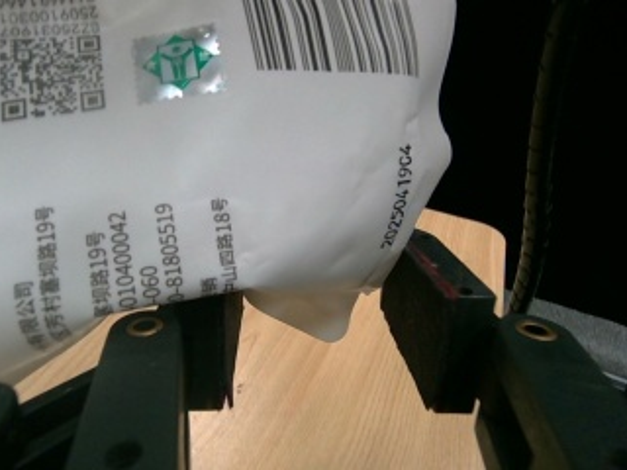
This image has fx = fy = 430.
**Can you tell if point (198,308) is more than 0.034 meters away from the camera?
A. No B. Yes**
B

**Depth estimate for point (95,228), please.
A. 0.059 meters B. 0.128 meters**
A

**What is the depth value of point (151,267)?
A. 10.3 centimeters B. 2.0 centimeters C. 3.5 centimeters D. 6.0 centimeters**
D

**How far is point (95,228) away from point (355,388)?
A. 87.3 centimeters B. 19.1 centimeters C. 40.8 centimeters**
B

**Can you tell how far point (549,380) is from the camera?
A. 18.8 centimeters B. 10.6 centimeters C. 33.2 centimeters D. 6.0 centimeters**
D

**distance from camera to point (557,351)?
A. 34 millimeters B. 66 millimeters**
B

